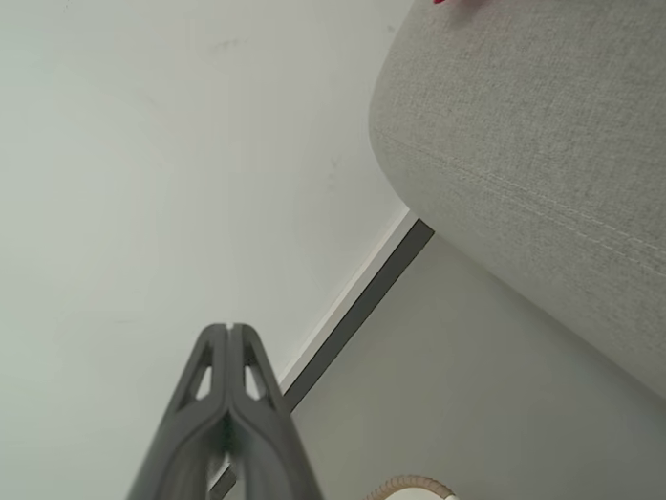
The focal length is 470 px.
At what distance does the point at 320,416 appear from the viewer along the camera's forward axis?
839 millimetres

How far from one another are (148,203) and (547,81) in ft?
1.719

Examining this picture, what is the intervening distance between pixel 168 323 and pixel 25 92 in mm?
382

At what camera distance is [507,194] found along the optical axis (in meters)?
0.280

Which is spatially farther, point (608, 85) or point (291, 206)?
point (291, 206)

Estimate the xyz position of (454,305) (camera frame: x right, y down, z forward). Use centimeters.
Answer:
(17.4, 8.4, 73.2)

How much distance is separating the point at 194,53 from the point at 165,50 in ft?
0.117

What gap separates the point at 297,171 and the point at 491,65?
419 mm

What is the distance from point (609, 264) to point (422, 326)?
1.788 feet

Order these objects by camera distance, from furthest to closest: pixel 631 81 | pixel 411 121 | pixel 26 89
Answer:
1. pixel 26 89
2. pixel 411 121
3. pixel 631 81

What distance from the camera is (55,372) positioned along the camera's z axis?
2.231 feet

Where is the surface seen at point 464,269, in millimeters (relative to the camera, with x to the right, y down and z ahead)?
(190, 31, 744)

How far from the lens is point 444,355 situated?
697 millimetres

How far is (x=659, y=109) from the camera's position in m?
0.206

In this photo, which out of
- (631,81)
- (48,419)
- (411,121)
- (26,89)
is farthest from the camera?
(48,419)

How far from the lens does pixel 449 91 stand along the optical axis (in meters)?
0.332

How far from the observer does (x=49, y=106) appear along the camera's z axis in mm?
553

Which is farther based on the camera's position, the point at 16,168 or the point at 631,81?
the point at 16,168

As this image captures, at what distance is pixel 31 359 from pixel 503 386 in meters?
0.693

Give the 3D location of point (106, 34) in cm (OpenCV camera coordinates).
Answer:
(-27.3, -26.4, 55.0)

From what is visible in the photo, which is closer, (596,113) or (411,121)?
(596,113)

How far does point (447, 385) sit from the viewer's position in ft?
2.192

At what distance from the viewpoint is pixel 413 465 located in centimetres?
64.2
